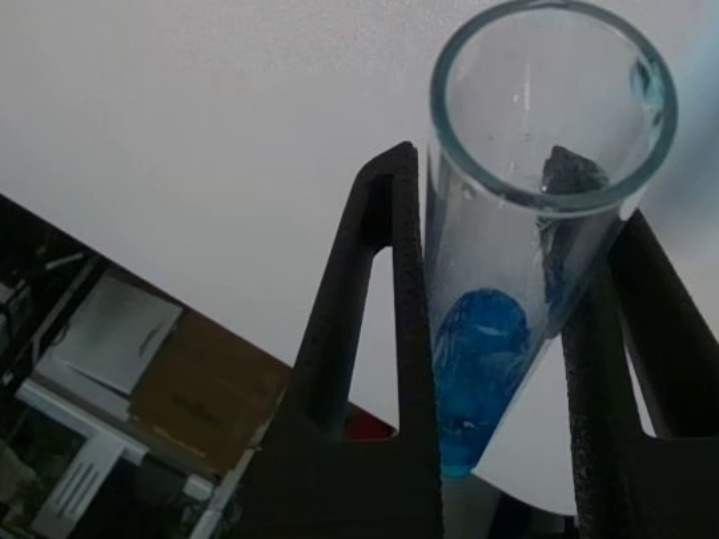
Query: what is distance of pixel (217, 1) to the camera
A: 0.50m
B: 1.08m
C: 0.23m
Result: C
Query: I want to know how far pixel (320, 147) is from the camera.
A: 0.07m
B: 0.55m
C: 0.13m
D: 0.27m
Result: D
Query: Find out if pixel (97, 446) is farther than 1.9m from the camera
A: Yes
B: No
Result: A
